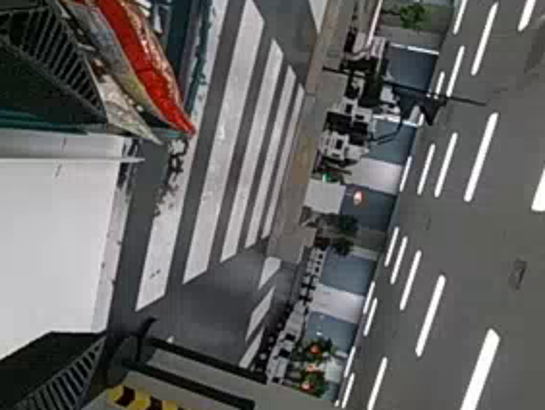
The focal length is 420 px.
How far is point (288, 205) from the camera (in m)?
7.154
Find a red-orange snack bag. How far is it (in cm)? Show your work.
Pixel: (134, 70)
Edges: (115, 75), (160, 45)
Span in the image = sqrt((160 - 115)**2 + (75 - 45)**2) = 54 px
Actual span ~ 4.5 cm
Depth = focal length * actual span / span in the image = 420 * 4.5 / 54 = 35.0 cm
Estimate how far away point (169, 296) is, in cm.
316.2
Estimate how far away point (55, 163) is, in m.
0.526
